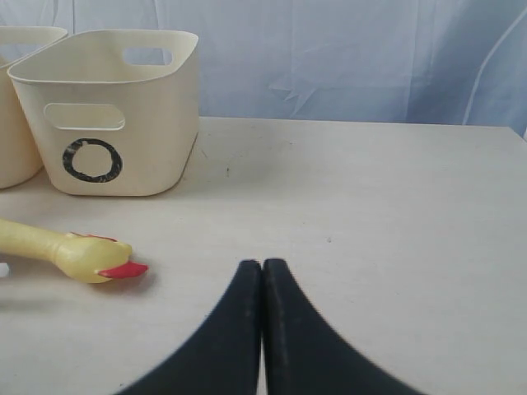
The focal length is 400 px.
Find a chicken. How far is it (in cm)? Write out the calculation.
Location: (92, 259)
Opposite edges: (68, 276), (75, 234)
Apparent size = sqrt((75 - 68)**2 + (276 - 234)**2) = 43 px
Real size ~ 3.7 cm
Distance = focal length * real size / apparent size = 400 * 3.7 / 43 = 34.4 cm
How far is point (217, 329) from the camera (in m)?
0.08
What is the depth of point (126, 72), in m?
0.63
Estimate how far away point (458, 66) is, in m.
0.76
